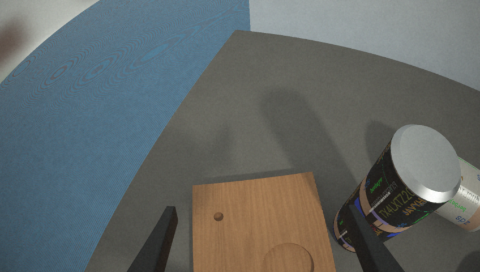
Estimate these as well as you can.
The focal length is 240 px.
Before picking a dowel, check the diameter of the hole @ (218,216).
approx. 9 millimetres
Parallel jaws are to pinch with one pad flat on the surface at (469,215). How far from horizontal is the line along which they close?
approx. 19°
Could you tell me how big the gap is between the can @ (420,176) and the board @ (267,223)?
approx. 8 millimetres
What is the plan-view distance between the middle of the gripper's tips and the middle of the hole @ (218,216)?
approx. 54 millimetres
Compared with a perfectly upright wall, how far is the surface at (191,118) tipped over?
approx. 90°
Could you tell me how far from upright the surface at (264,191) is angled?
approx. 90°
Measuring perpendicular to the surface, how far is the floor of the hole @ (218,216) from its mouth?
approx. 5 millimetres
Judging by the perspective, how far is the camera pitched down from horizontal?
approx. 52°
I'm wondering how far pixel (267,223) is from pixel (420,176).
approx. 145 millimetres
